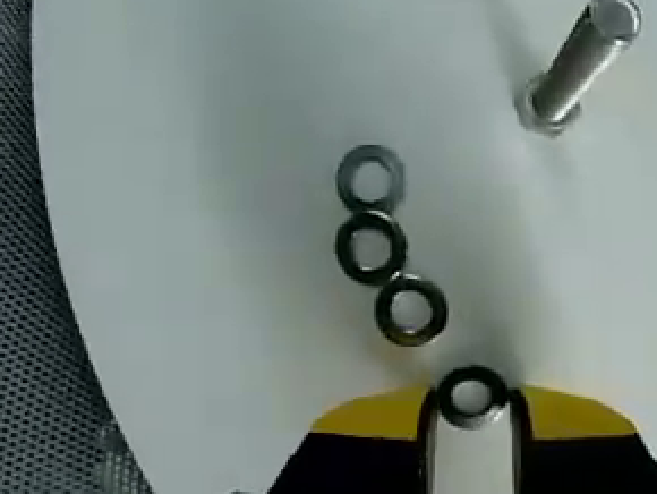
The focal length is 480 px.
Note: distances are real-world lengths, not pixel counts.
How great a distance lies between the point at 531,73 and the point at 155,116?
0.114 m

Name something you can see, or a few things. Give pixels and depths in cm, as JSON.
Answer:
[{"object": "thinner bolt", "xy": [578, 64], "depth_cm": 7.2}]

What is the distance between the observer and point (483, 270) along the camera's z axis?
12.0cm

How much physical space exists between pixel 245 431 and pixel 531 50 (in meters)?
0.139

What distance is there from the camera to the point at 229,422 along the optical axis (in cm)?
14.2

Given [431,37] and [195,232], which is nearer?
[431,37]

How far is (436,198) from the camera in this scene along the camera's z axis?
12.2 centimetres

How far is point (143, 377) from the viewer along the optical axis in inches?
5.88

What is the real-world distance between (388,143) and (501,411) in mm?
78

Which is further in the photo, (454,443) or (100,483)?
(100,483)

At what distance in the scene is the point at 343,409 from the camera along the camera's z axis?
0.099 metres

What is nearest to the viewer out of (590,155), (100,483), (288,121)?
(590,155)

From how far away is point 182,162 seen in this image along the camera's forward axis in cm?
14.1

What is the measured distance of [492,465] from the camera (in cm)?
12.2

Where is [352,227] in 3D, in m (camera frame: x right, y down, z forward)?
(0.006, -0.005, 0.126)

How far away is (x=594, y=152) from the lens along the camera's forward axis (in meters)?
0.110

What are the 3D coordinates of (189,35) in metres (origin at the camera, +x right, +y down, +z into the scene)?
(-0.048, -0.064, 0.140)

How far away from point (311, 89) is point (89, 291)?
0.102 metres
